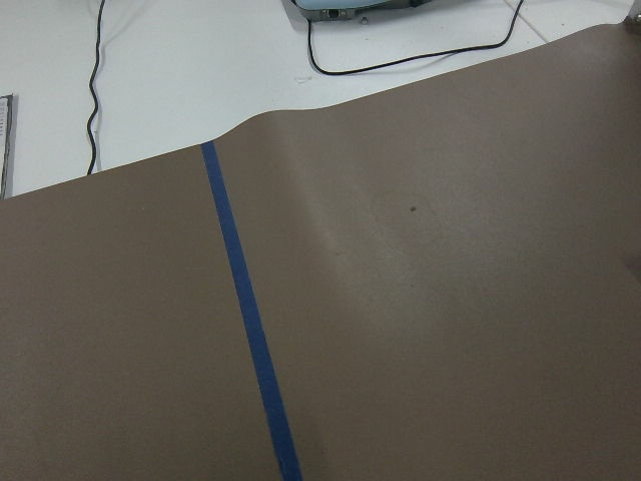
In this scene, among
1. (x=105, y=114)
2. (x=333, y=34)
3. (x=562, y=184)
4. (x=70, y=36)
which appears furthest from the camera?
(x=70, y=36)

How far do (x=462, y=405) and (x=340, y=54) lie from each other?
46.3 cm

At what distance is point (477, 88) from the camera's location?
368mm

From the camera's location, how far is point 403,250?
294 millimetres

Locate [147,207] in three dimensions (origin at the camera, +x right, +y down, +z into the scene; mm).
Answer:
(-123, -25, 330)

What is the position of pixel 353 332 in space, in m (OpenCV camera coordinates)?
(0.018, 0.051, 0.267)

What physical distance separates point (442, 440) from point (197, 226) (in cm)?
20.1

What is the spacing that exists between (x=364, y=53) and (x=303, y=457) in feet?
1.59

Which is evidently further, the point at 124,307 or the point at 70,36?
the point at 70,36

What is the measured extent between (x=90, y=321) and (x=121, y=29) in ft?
1.69

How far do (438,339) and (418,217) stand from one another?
8.4 centimetres

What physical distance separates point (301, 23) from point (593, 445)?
0.57 m

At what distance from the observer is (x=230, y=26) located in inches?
24.64

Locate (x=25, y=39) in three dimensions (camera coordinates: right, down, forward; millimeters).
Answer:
(-415, -286, 650)

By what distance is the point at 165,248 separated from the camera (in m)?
0.31

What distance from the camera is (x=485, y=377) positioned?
248 mm

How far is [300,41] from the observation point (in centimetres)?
59.5

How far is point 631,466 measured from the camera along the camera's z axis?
0.22 meters

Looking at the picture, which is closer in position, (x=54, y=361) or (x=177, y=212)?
(x=54, y=361)

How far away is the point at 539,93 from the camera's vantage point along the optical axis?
0.36 metres

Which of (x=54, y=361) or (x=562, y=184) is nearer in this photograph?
(x=54, y=361)

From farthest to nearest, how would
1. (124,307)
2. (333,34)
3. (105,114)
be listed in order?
(333,34)
(105,114)
(124,307)

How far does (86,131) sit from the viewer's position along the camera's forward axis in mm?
538
